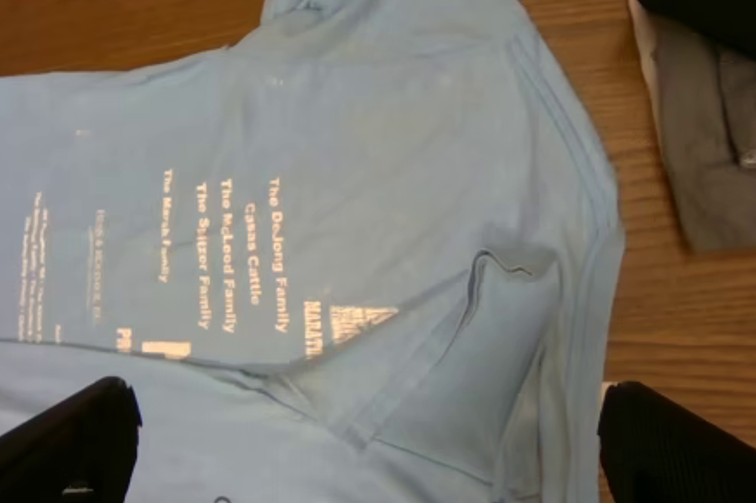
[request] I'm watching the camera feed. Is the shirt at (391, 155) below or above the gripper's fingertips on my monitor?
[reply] Above.
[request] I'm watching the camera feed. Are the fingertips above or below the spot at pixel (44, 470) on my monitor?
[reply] Above.
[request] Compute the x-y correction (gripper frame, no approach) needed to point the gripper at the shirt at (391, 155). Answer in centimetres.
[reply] Right: 1.4 cm, down: 6.3 cm.
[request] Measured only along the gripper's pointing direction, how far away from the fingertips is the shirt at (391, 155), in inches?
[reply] 12.0 in.
